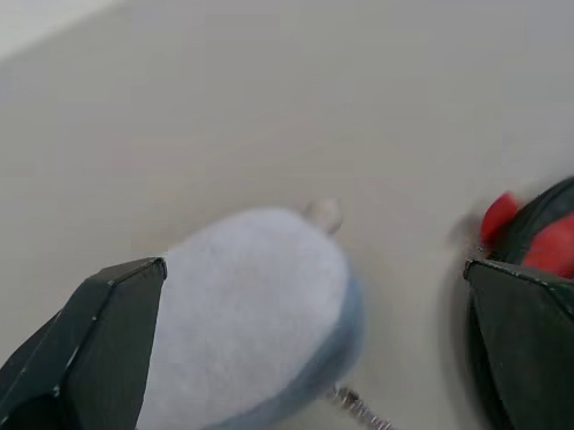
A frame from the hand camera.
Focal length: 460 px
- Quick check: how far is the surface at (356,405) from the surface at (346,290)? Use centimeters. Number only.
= 4.1
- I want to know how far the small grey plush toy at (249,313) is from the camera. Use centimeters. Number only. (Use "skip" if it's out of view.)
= 16.1
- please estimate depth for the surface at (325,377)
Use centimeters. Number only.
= 16.0
